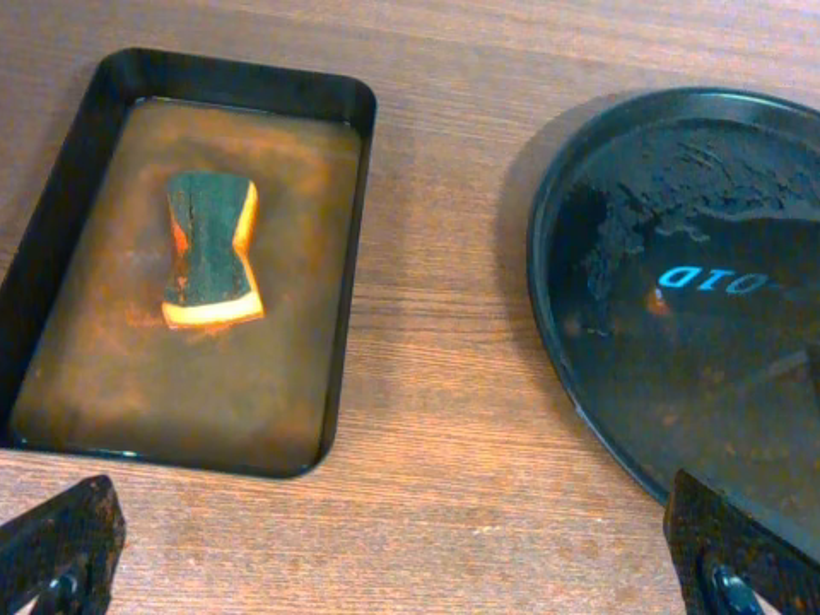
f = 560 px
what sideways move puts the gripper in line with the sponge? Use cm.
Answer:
left by 10.3
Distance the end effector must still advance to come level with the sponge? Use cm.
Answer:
21.3
